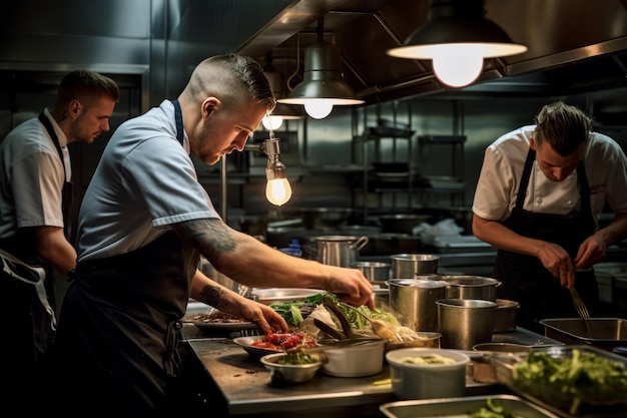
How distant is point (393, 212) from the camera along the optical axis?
289 inches

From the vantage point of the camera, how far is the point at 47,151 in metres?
3.71

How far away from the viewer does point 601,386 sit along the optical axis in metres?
1.54

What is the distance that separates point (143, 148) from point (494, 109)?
6.37m

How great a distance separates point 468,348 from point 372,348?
0.45 metres

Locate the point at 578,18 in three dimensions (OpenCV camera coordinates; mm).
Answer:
(928, -666, 2607)

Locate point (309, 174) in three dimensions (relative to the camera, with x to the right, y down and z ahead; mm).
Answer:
(-34, -326, 7121)

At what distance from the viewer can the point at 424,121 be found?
26.0 ft

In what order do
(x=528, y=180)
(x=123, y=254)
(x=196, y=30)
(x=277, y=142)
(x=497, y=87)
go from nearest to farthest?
(x=123, y=254) < (x=277, y=142) < (x=528, y=180) < (x=196, y=30) < (x=497, y=87)

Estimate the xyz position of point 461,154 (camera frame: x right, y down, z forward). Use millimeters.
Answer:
(1553, -569, 7828)

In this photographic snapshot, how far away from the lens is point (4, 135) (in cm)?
607

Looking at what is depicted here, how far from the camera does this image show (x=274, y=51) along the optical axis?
4355mm

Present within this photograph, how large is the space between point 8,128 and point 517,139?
13.9 ft

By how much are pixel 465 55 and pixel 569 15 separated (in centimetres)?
87

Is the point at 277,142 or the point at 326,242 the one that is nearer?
the point at 277,142

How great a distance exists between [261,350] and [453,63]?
3.37 ft

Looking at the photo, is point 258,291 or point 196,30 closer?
point 258,291

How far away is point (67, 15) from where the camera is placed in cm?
609

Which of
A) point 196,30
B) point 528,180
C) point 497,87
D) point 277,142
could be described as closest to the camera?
point 277,142

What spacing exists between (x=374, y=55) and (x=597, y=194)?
1.34m

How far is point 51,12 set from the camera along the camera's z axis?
6043 millimetres

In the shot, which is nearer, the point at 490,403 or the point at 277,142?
the point at 490,403

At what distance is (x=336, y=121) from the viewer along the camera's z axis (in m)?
7.62
